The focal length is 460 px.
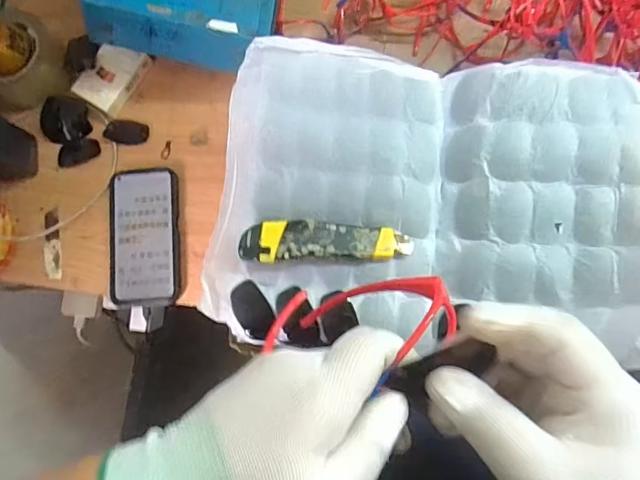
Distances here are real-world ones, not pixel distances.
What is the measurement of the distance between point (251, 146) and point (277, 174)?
0.116ft

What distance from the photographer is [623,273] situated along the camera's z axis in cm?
39.6

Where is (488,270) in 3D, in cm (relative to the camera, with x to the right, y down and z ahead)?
(16.0, 2.9, 43.9)

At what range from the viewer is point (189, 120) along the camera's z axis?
589 mm

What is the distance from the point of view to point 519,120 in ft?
1.455

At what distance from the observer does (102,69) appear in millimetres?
578

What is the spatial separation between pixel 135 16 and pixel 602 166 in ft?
1.589

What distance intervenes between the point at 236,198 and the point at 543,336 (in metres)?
0.314

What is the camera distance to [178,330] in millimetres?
727

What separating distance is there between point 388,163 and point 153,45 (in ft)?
0.980

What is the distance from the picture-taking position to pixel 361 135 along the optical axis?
450mm

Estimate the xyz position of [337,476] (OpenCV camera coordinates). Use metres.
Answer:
(0.007, 0.099, 0.193)

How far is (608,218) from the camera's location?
16.64 inches

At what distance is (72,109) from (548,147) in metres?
0.568

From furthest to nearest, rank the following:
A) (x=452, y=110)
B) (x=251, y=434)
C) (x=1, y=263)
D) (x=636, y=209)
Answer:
(x=1, y=263) > (x=452, y=110) > (x=636, y=209) > (x=251, y=434)

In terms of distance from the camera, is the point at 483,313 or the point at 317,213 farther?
the point at 317,213

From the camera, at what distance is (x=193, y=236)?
0.561 meters

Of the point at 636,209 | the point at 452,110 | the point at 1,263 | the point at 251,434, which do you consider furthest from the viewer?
the point at 1,263

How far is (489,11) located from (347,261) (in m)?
0.393

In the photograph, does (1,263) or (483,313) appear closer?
(483,313)

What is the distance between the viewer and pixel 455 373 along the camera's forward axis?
0.215m

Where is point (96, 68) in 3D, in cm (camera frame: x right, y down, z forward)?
(-27.6, -21.3, 57.7)

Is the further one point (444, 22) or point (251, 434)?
point (444, 22)
